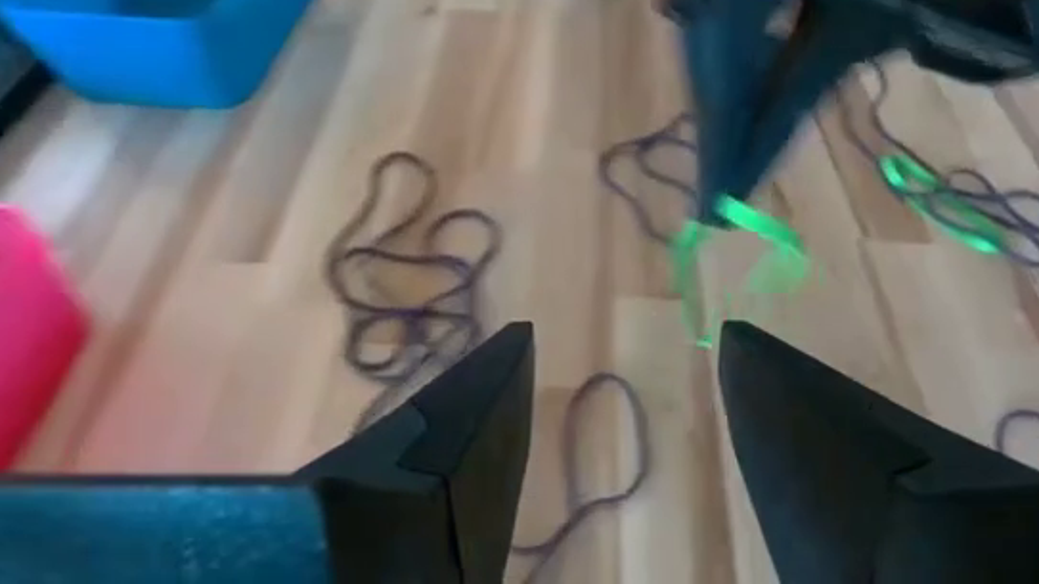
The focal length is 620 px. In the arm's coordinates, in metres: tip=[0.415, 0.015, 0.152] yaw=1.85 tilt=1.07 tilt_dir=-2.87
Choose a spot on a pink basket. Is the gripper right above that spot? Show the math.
Pink basket: pixel (23, 316)
Where the gripper would land: (603, 579)
Gap right in the picture ~ -0.230 m
Gap up in the picture ~ 0.082 m
Picture right, in the arm's axes = (cos(yaw), sin(yaw)) = (cos(1.85), sin(1.85)) = (-0.276, 0.961)
Picture up, in the arm's axes = (-sin(yaw), cos(yaw)) = (-0.961, -0.276)
Move = gap right * picture right + gap up * picture up = -0.230 * (-0.276, 0.961) + 0.082 * (-0.961, -0.276) = (-0.015, -0.244) m
New position = tip + move = (0.415, 0.015) + (-0.015, -0.244) = (0.400, -0.229) m
Length of the move = sqrt((-0.015)**2 + (-0.244)**2) = 0.244 m
Lined up (within 0.02 m)? 0.244 >= 0.02, so no
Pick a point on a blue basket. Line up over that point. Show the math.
Blue basket: pixel (176, 50)
Where the gripper would land: (603, 579)
Gap right in the picture ~ -0.236 m
Gap up in the picture ~ 0.254 m
Picture right, in the arm's axes = (cos(yaw), sin(yaw)) = (cos(1.85), sin(1.85)) = (-0.276, 0.961)
Picture up, in the arm's axes = (-sin(yaw), cos(yaw)) = (-0.961, -0.276)
Move = gap right * picture right + gap up * picture up = -0.236 * (-0.276, 0.961) + 0.254 * (-0.961, -0.276) = (-0.179, -0.297) m
New position = tip + move = (0.415, 0.015) + (-0.179, -0.297) = (0.236, -0.282) m
Length of the move = sqrt((-0.179)**2 + (-0.297)**2) = 0.347 m
Lined up to begin with (within 0.02 m)? 0.347 >= 0.02, so no
